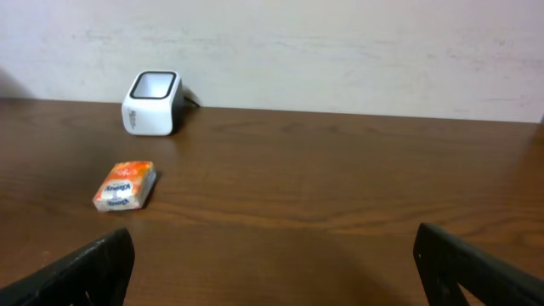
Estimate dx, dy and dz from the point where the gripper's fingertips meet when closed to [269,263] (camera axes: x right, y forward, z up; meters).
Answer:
(0.001, 0.183, -0.077)

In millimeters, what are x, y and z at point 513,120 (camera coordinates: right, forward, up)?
(524, 585, 68)

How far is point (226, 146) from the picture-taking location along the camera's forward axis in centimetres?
47.3

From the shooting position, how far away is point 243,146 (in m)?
0.474

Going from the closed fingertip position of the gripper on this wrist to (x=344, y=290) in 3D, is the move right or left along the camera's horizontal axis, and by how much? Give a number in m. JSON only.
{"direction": "right", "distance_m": 0.070}

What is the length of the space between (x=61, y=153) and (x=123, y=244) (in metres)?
0.461

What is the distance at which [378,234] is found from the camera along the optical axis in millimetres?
313

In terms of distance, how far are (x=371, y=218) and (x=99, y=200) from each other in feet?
1.048

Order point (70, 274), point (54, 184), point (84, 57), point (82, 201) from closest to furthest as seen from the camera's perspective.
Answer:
point (70, 274)
point (82, 201)
point (54, 184)
point (84, 57)

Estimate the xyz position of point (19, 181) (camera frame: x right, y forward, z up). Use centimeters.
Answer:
(-34.6, 37.9, -4.1)

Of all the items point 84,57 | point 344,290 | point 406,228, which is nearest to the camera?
point 344,290

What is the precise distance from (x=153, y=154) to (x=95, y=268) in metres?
0.400

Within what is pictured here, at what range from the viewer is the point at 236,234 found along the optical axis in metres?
0.309

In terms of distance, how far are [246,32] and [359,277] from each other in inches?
18.13

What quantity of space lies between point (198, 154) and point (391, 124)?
38.5cm

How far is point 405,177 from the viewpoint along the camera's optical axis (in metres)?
0.408

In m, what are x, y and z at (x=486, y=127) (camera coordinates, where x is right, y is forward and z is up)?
(0.444, 0.558, 0.049)

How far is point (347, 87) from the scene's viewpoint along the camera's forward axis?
0.575m

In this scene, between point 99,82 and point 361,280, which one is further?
point 99,82

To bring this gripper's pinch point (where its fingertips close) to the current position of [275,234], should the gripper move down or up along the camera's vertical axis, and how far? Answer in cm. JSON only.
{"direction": "down", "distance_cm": 5.8}

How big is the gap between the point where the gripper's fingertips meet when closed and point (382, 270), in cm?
22.6

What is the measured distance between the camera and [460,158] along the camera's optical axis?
0.456 meters

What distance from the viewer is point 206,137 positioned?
498mm

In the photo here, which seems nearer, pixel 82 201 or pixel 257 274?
pixel 257 274

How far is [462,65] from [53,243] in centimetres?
70.8

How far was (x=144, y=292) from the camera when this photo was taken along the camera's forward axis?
0.812ft

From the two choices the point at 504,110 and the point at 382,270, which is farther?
the point at 504,110
